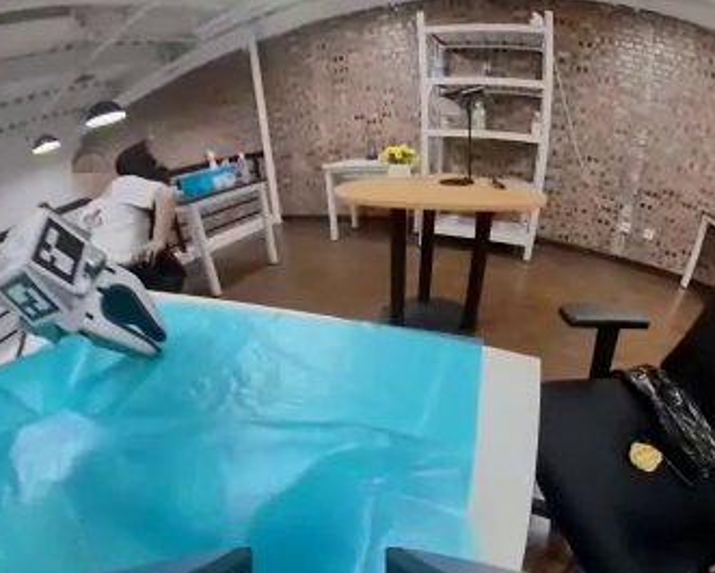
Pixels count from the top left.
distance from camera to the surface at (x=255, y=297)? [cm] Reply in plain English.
The surface at (x=255, y=297) has a depth from the camera of 238.4 cm.
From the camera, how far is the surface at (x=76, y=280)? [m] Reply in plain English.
The range from the camera to the surface at (x=76, y=280) is 0.249 m.
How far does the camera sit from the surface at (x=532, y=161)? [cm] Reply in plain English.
The z-distance from the camera to the surface at (x=532, y=161) is 307.7 cm.
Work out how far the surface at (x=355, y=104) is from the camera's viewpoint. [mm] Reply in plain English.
The range from the camera to the surface at (x=355, y=104) is 3626 mm.
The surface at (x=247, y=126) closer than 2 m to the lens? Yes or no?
no
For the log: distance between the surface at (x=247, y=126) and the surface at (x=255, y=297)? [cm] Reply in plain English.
Straight-line distance, the surface at (x=247, y=126) to the surface at (x=255, y=297): 299.4 cm.
